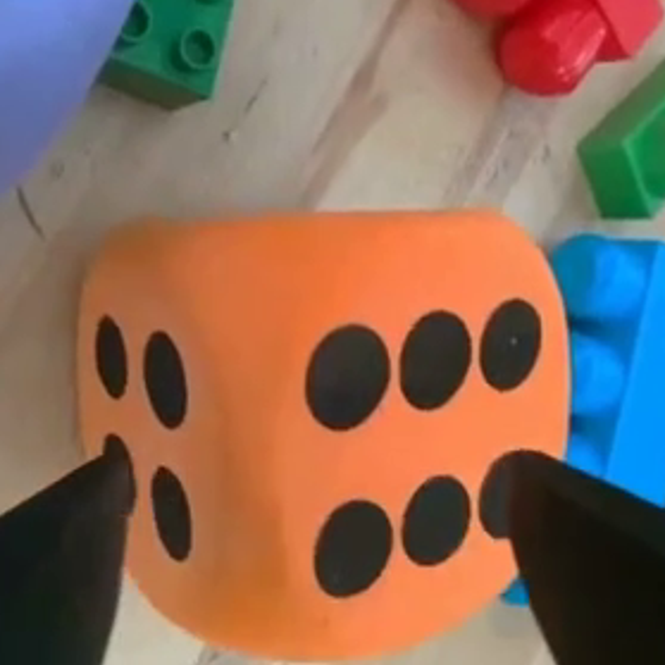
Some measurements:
Is the orange black-dotted foam die nearer to the camera than the blue brick at column 639, row 287, or the other way round? -> the orange black-dotted foam die
Check whether the width of the orange black-dotted foam die is under 30 centimeters. Answer yes or no. -> yes
